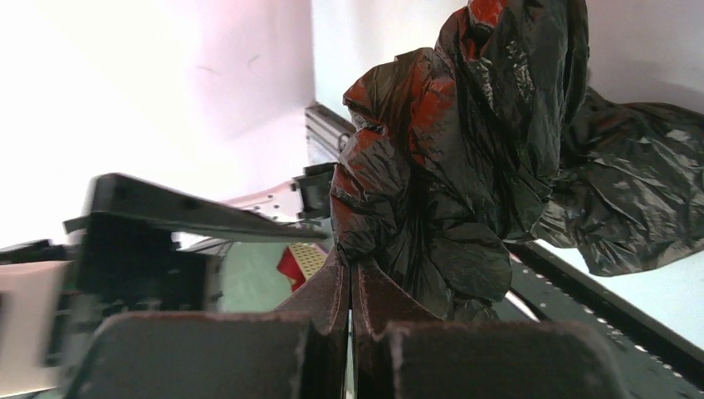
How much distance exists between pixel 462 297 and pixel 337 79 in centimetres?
60.5

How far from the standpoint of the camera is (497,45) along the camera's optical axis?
0.149 metres

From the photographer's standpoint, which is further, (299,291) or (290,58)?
(290,58)

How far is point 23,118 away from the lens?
0.616 m

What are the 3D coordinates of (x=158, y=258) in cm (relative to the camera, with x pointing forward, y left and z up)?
(21.1, 11.7, -3.5)

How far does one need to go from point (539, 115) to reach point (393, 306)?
119 millimetres

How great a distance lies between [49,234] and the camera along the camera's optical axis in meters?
0.720

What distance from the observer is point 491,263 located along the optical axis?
14.8 centimetres

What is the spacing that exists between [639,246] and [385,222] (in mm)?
193

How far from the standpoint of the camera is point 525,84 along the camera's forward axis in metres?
0.150

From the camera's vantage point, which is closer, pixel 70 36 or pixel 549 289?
pixel 549 289

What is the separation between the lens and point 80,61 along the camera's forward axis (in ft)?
2.025

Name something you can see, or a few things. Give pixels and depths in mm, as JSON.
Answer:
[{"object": "bag", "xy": [449, 166], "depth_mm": 146}]

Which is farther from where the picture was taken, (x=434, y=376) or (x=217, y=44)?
(x=217, y=44)

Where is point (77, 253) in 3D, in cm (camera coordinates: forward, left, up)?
(17.6, 13.8, -2.6)

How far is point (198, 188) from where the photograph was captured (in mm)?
829

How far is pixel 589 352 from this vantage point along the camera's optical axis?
3.1cm

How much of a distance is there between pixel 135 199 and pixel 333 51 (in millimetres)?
569
